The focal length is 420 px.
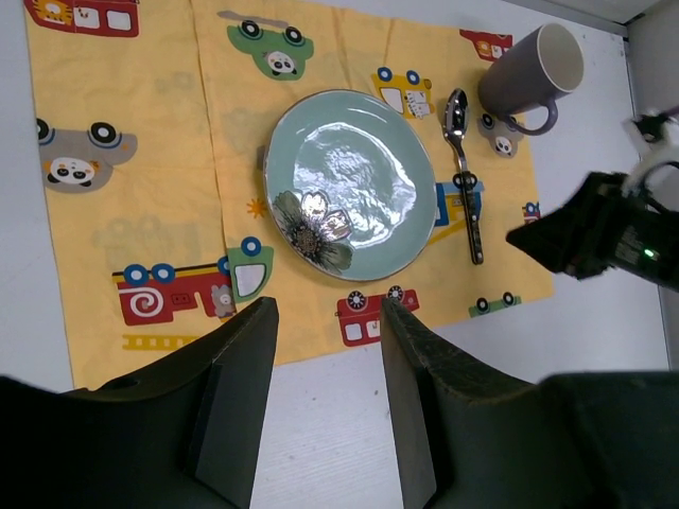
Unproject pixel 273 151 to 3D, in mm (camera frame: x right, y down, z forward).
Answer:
(-64, -101, 383)

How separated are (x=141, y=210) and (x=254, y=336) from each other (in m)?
0.280

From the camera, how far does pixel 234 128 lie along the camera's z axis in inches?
15.21

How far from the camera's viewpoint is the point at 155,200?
35.0 centimetres

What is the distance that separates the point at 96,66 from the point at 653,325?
32.99 inches

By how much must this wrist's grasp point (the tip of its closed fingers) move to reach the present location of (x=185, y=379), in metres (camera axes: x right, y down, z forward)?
(-0.023, 0.006, -0.073)

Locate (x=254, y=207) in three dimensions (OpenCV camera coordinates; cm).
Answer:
(-8.2, -5.0, 38.7)

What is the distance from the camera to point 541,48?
47.4 centimetres

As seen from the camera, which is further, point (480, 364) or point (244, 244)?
point (244, 244)

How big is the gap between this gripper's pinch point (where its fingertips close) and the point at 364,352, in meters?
0.292

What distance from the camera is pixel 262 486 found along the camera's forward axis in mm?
371

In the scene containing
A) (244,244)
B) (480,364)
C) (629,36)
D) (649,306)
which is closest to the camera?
(480,364)

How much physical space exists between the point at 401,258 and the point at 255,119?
202 millimetres

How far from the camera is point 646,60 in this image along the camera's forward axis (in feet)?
2.424

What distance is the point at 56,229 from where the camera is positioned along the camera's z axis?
31.7 centimetres

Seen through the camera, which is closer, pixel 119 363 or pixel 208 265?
pixel 119 363

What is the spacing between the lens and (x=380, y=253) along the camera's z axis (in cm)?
43.5

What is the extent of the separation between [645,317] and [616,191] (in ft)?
1.468

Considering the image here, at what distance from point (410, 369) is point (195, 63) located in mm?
384

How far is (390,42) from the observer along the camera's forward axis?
18.87 inches

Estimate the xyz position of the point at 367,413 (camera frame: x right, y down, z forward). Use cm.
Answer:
(2.6, 15.7, 42.6)

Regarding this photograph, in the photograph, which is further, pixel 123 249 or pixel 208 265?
pixel 208 265

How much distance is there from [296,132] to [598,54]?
1.909 feet

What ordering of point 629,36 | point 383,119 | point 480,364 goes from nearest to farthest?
point 480,364 < point 383,119 < point 629,36

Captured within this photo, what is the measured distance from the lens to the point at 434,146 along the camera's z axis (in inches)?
19.45

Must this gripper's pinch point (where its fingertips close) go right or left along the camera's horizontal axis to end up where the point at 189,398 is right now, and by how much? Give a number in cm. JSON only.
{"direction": "left", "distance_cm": 1.9}

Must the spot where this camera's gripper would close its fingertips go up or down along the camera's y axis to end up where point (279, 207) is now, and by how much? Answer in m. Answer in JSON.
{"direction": "up", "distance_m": 0.066}
